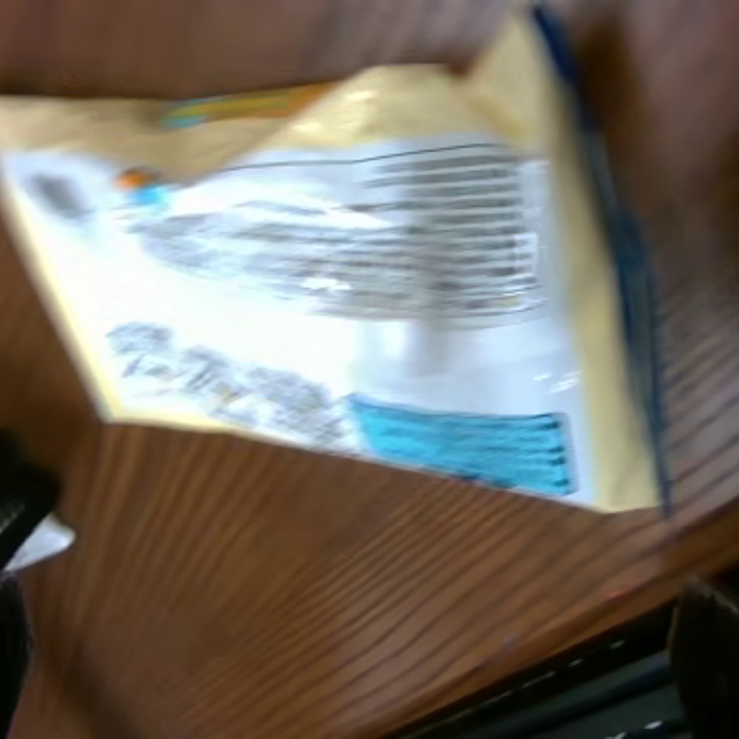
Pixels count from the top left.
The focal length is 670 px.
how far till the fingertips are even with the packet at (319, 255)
3.7 inches
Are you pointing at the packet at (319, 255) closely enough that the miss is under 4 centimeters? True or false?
true
